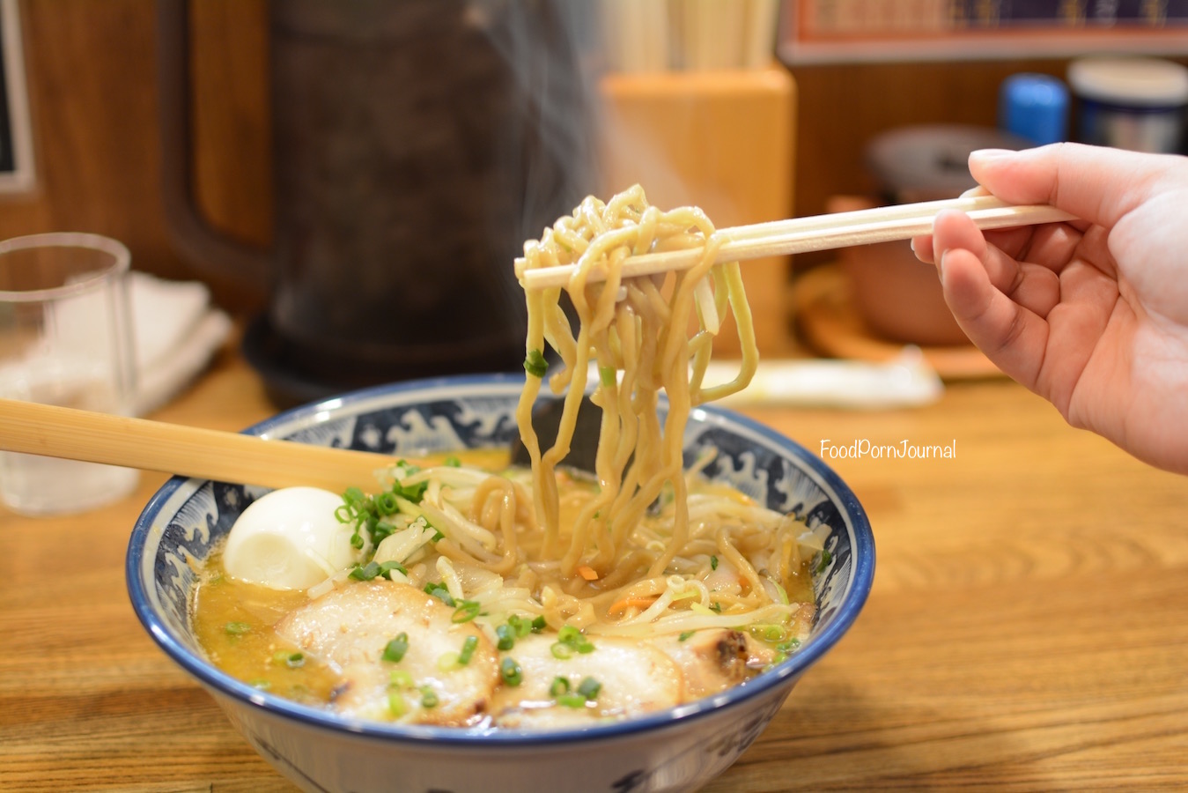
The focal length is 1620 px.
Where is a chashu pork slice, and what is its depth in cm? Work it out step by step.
Location: (418, 670)
Edges: (295, 611), (490, 694)
Size in the image = √((490 − 295)² + (694 − 611)²) = 212 px
Actual size ≈ 5.7 cm
Distance from the camera = focal length × actual size ÷ size in the image = 1620 × 5.7 ÷ 212 = 43.6 cm
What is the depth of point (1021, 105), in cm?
73.2
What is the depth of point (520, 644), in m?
0.444
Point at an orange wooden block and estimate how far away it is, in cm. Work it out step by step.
Location: (712, 163)
Edges: (662, 72), (790, 346)
Size in the image = √((790 − 662)² + (346 − 72)²) = 302 px
Actual size ≈ 12.6 cm
Distance from the camera = focal length × actual size ÷ size in the image = 1620 × 12.6 ÷ 302 = 67.6 cm
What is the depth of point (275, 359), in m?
0.662
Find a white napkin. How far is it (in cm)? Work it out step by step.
Location: (171, 336)
Edges: (159, 407), (180, 281)
Size in the image = √((180 − 159)² + (407 − 281)²) = 128 px
Actual size ≈ 5.4 cm
Distance from the camera = focal length × actual size ÷ size in the image = 1620 × 5.4 ÷ 128 = 68.3 cm
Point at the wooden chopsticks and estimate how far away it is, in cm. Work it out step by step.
Location: (815, 238)
Edges: (520, 276), (1067, 214)
Size in the image = √((1067 − 520)² + (276 − 214)²) = 551 px
Actual size ≈ 15.6 cm
Distance from the camera = focal length × actual size ÷ size in the image = 1620 × 15.6 ÷ 551 = 45.9 cm
